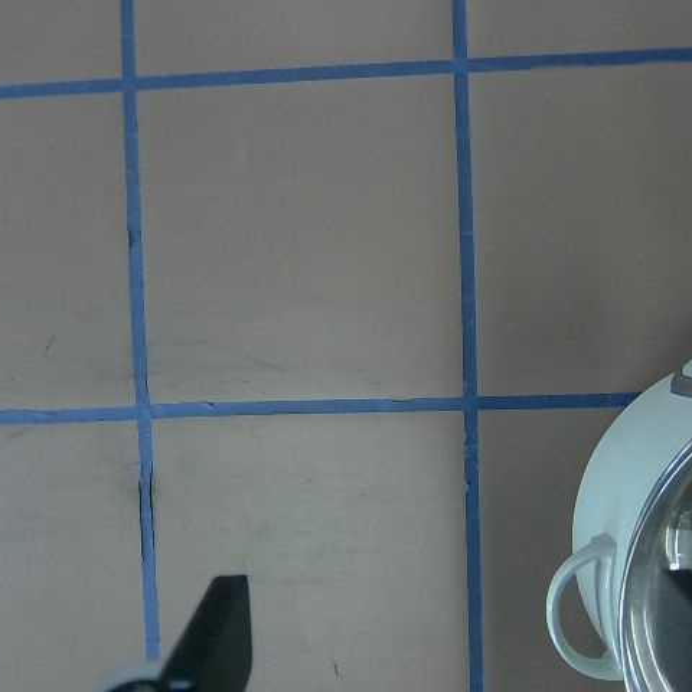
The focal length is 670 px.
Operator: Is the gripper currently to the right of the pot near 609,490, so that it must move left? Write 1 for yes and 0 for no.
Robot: 0
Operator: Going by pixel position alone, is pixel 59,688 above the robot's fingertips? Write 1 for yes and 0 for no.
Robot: 0.
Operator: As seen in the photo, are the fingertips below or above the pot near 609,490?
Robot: The fingertips appear below the pot near 609,490 in the photo.
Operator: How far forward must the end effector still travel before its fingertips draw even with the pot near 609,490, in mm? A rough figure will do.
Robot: The approach depth from the fingertips to the pot near 609,490 is about 219 millimetres.
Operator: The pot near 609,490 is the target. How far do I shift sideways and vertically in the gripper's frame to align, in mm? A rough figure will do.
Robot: Aligning the claw with the pot near 609,490 in the gripper frame takes 110 millimetres to the right and 48 millimetres down.
